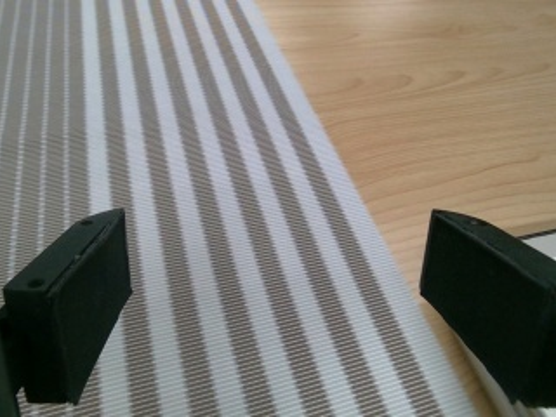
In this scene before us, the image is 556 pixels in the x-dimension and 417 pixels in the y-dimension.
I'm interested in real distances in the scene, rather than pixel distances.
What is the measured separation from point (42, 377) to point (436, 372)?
0.535 feet

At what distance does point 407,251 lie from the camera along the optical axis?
210 millimetres

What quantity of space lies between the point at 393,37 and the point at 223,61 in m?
0.16

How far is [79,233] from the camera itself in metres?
0.08

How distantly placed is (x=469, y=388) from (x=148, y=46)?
0.970 feet

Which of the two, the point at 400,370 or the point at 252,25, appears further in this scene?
the point at 252,25

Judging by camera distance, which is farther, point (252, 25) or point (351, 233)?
point (252, 25)

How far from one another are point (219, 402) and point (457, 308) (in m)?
0.11

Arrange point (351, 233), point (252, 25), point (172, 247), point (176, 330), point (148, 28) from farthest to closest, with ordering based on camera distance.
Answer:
point (252, 25) > point (148, 28) > point (351, 233) > point (172, 247) > point (176, 330)

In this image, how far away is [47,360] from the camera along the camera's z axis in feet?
0.21

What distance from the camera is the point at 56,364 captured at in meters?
0.06

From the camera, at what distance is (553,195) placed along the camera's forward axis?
25.2 cm

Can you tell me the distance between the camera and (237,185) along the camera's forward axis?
21.7 centimetres

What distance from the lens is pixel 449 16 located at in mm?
373

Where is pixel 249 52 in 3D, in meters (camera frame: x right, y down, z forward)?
(-0.023, -0.122, 0.295)

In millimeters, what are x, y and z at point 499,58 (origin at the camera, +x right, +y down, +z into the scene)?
(189, -129, 341)

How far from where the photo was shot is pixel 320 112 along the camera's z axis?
0.27 metres

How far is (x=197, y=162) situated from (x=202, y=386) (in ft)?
0.41

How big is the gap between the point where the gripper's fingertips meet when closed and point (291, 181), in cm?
11.4

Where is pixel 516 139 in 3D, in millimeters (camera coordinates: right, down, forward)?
(166, -48, 279)

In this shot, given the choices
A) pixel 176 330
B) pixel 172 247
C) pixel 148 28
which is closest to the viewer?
pixel 176 330

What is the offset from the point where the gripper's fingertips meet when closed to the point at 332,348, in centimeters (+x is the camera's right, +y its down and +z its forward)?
(2.5, 5.6, 5.9)

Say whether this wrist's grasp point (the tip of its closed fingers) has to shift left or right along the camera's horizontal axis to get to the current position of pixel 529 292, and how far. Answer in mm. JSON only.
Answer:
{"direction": "right", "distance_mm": 46}

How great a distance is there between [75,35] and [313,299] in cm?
26.5

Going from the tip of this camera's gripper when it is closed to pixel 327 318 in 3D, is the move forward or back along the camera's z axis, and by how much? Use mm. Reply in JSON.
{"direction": "forward", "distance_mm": 66}

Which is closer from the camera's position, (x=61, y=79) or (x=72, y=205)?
(x=72, y=205)

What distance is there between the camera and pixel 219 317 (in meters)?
0.17
